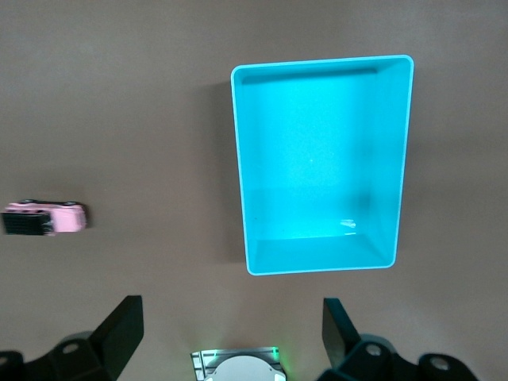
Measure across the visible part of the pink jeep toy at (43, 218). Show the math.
Actual size ≈ 6.0 cm
Edges: (43, 234), (44, 201)
Apparent size = √((44 - 43)² + (234 - 201)²) = 33 px
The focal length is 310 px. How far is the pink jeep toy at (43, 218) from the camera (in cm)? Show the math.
Distance = focal length × actual size / apparent size = 310 × 6.0 / 33 = 56.4 cm
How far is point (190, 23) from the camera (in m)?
0.468
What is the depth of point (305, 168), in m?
0.545
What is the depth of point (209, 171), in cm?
54.6
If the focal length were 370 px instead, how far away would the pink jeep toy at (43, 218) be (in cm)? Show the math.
Distance = focal length × actual size / apparent size = 370 × 6.0 / 33 = 67.3 cm
